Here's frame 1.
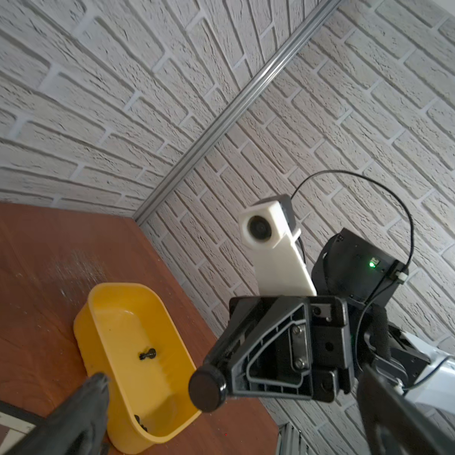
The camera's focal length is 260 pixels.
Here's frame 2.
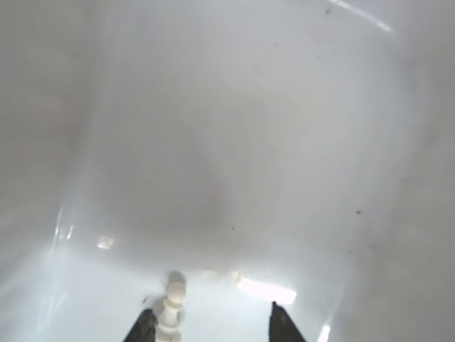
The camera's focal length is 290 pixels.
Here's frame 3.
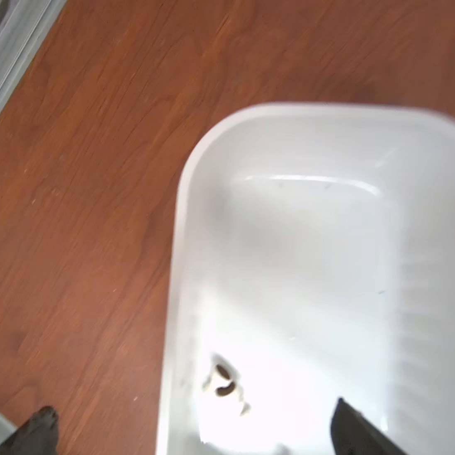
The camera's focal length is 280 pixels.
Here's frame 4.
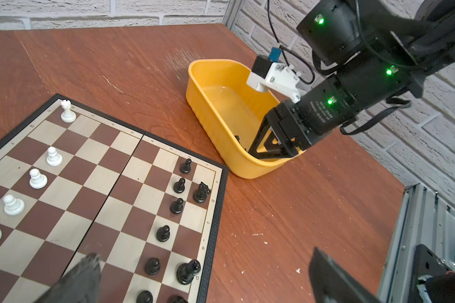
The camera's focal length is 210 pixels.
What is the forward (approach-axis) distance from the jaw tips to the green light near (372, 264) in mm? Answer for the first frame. 141 millimetres.
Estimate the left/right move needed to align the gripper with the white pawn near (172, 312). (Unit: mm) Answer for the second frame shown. Left 18 millimetres.
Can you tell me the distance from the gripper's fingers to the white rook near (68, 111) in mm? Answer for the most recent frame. 298 millimetres.
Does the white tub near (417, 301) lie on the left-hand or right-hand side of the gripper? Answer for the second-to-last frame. Right.
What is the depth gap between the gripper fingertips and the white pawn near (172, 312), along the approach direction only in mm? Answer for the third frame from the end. 29 millimetres.
